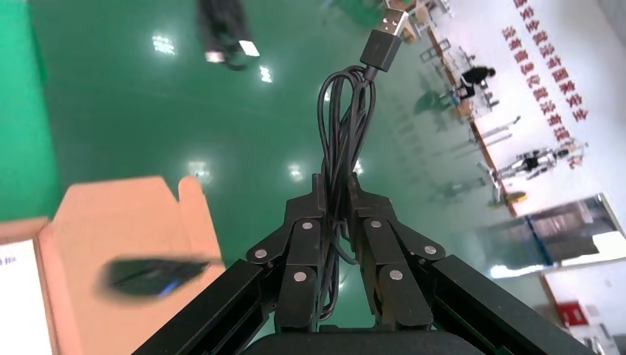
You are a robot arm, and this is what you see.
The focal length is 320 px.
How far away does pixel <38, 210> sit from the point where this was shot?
It's about 426 mm away.
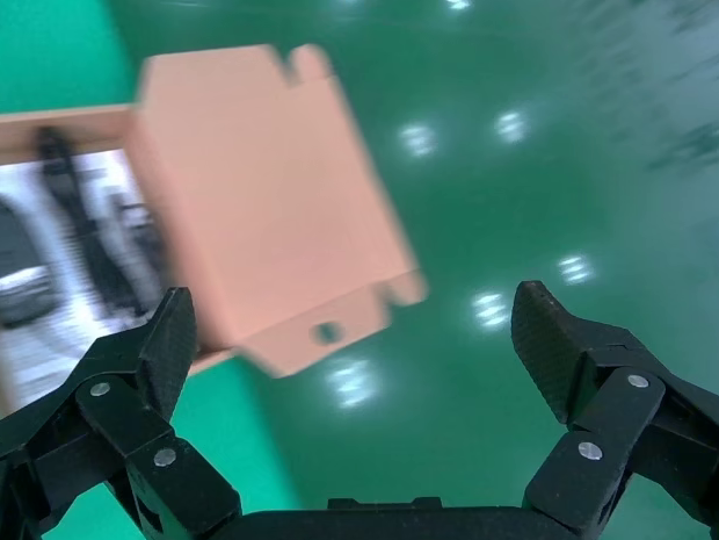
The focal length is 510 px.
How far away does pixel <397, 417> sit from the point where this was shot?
It's about 578 mm away.
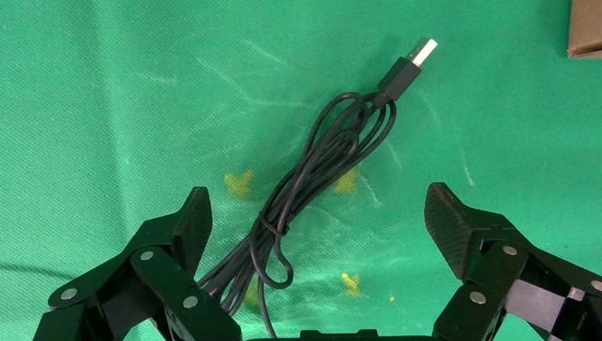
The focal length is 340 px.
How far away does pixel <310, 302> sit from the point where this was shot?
It's about 183 mm away.
